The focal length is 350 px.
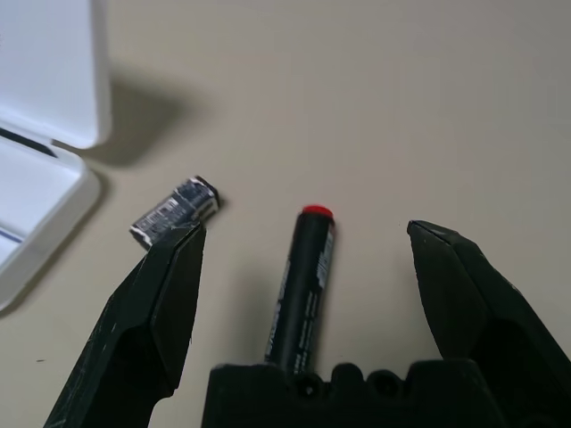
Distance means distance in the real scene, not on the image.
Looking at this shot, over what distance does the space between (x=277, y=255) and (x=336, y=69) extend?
0.14 m

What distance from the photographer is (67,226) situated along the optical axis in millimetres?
169

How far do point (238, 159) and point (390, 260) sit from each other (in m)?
0.10

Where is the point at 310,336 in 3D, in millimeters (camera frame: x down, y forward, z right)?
(49, 139, 12)

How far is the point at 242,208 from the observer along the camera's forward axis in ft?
0.60

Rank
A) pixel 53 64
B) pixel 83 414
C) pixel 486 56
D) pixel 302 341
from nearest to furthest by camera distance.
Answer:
1. pixel 83 414
2. pixel 302 341
3. pixel 53 64
4. pixel 486 56

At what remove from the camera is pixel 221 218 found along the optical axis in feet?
0.59

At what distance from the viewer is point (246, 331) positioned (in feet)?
0.49

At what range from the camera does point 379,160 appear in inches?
7.90

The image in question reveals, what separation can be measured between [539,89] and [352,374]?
0.26 metres

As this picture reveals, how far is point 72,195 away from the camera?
0.550ft

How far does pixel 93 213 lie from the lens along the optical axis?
17.8 cm

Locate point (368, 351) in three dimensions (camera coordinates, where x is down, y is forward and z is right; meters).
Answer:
(0.058, 0.148, 0.037)

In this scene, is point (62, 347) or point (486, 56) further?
point (486, 56)

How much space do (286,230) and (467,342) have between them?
4.10 inches

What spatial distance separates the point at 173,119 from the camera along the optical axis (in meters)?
0.21

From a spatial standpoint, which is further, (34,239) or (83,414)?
(34,239)

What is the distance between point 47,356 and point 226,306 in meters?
0.07

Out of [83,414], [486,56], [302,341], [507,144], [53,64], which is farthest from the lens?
[486,56]

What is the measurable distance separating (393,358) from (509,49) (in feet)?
0.81

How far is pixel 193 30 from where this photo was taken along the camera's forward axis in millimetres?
260

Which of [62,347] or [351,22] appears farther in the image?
[351,22]

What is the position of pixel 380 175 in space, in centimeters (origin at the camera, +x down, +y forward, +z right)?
(-2.1, 19.5, 5.5)
